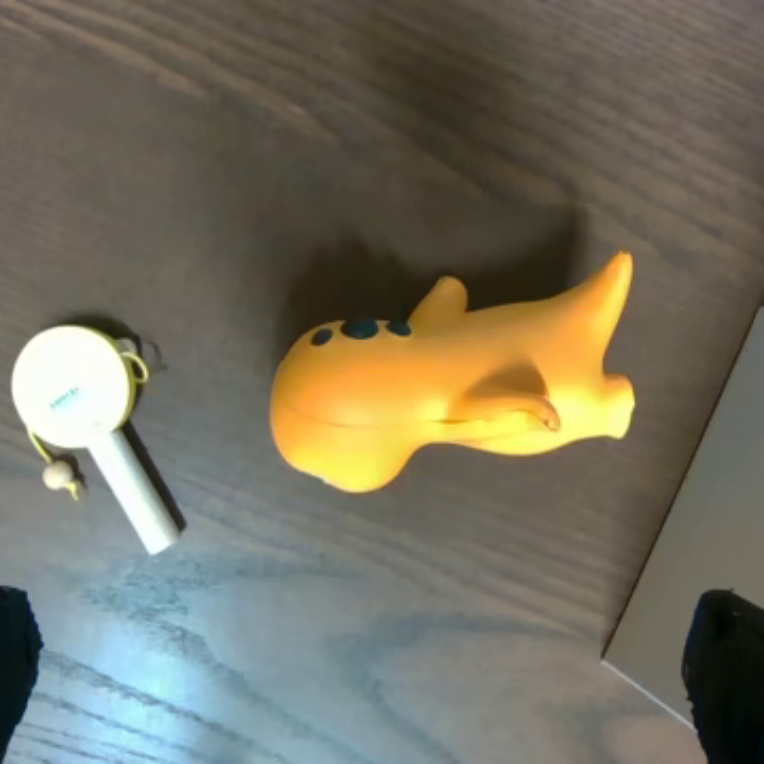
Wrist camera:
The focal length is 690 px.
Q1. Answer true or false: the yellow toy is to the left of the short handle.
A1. False.

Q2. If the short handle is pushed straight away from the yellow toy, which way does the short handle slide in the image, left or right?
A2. Left.

